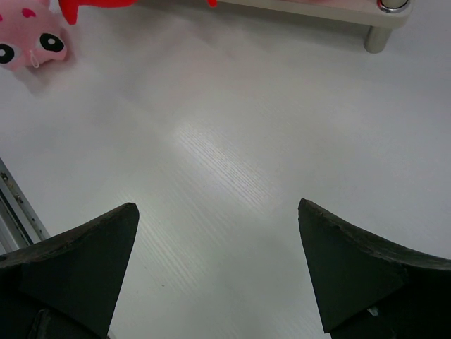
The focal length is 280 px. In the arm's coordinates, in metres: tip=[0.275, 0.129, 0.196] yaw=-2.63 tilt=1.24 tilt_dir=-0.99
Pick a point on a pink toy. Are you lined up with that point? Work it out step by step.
Pink toy: pixel (30, 28)
Where the gripper would land if it went straight down: (253, 242)
Error right in the picture ~ -0.303 m
Error up in the picture ~ 0.302 m
Picture right, in the arm's axes = (cos(yaw), sin(yaw)) = (cos(-2.63), sin(-2.63)) = (-0.872, -0.490)
Picture up, in the arm's axes = (-sin(yaw), cos(yaw)) = (0.490, -0.872)
Move = error right * picture right + error up * picture up = -0.303 * (-0.872, -0.490) + 0.302 * (0.490, -0.872) = (0.412, -0.115) m
Goal = tip + move = (0.275, 0.129) + (0.412, -0.115) = (0.687, 0.014) m
Length of the move = sqrt(0.412**2 + (-0.115)**2) = 0.428 m
Lined up (within 0.02 m)? 0.428 >= 0.02, so no
